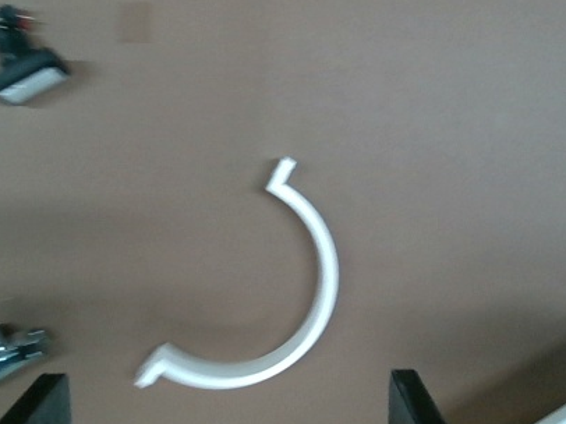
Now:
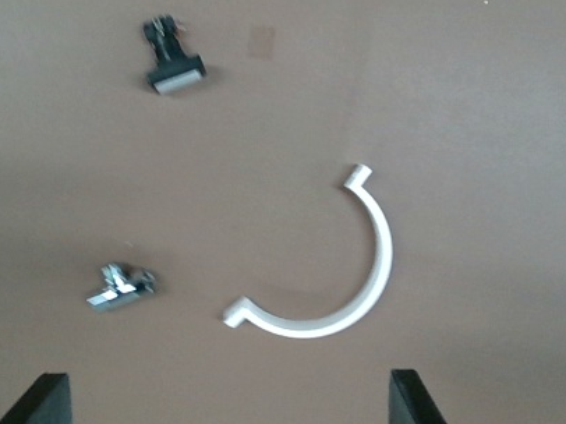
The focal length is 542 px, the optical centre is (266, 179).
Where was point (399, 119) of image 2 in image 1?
[322, 94]
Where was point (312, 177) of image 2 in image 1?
[225, 183]
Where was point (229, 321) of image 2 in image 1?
[145, 380]
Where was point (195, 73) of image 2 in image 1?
[52, 71]
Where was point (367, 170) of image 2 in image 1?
[292, 164]
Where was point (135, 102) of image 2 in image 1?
out of view
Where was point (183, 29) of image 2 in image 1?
[32, 20]
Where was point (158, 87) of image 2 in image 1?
[5, 94]
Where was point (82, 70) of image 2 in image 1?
out of view
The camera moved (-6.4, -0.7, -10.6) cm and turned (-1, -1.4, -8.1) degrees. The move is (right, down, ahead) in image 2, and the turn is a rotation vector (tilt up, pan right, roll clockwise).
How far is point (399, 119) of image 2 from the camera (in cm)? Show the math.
Match in image 1: (322, 94)
Lens distortion: small
With the camera's turn undone = (322, 94) rotated by (1, 1.4, 8.1) degrees = (348, 94)
Disparity in x = 348 - 399 = -51 px
Pixels from centre = 348 - 266 = 82 px
Depth = (focal length * move right - pixels from centre * move ahead) / disparity = (542 * (-6.4) - 82 * (-10.6)) / (-51) = (-3468.8 - (-869.2)) / (-51) = -2599.6 / (-51) = 51.0 cm
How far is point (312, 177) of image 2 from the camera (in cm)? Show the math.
Match in image 1: (225, 183)
Lens distortion: small
With the camera's turn undone = (225, 183) rotated by (1, 1.4, 8.1) degrees = (239, 169)
Disparity in x = 239 - 312 = -73 px
Pixels from centre = 239 - 266 = -27 px
Depth = (focal length * move right - pixels from centre * move ahead) / disparity = (542 * (-6.4) - (-27) * (-10.6)) / (-73) = (-3468.8 - 286.2) / (-73) = -3755 / (-73) = 51.4 cm
